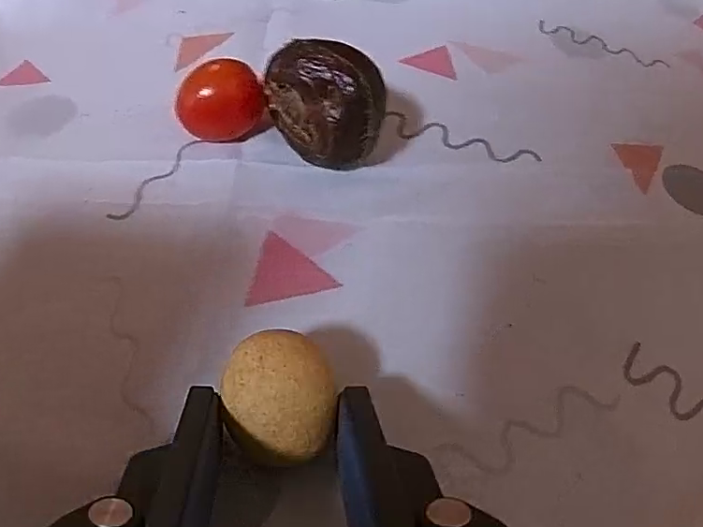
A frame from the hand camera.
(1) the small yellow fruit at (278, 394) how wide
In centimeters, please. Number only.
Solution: 2.4
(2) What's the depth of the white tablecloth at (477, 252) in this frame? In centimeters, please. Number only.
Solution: 15.9
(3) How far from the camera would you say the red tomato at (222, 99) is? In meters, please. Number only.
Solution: 0.187
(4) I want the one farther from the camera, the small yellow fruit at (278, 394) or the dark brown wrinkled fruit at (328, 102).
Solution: dark brown wrinkled fruit
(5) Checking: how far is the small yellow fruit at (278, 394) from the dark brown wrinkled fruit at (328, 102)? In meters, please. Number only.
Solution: 0.092
